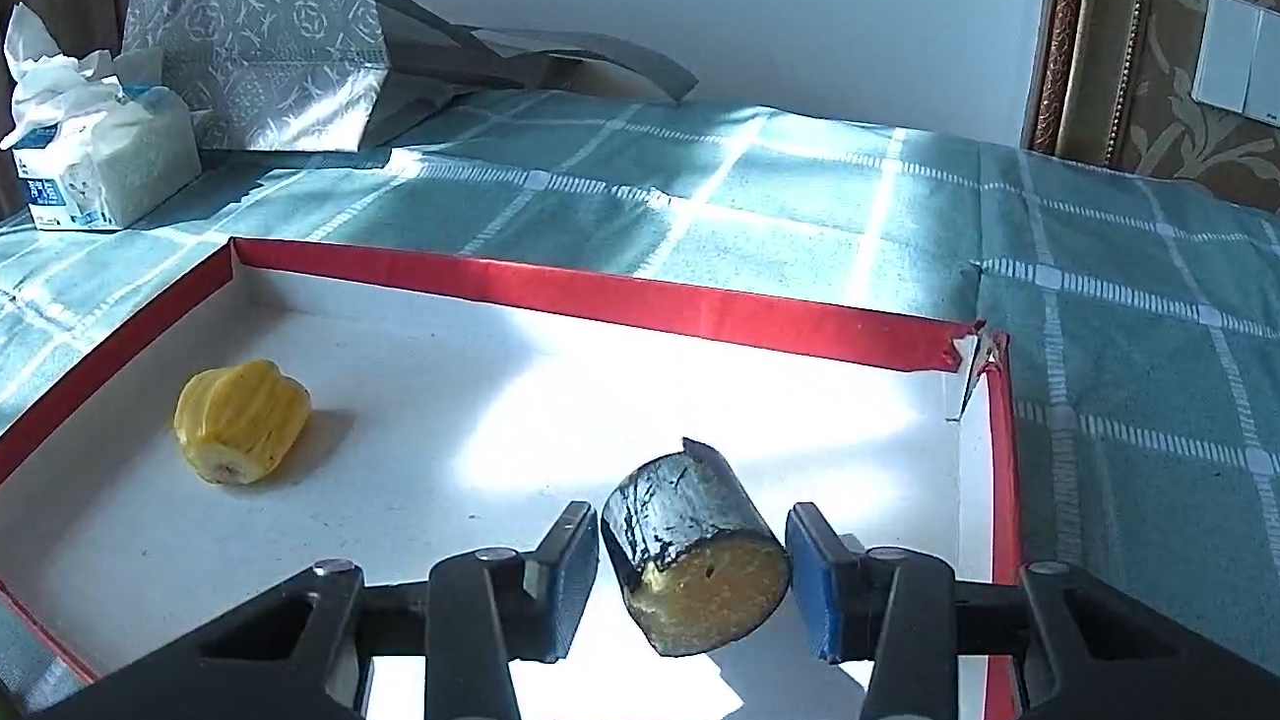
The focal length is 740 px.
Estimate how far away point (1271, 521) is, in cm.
19.6
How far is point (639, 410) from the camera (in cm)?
23.4
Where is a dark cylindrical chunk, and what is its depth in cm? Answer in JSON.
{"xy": [701, 569], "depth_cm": 11.7}
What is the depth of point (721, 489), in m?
0.13
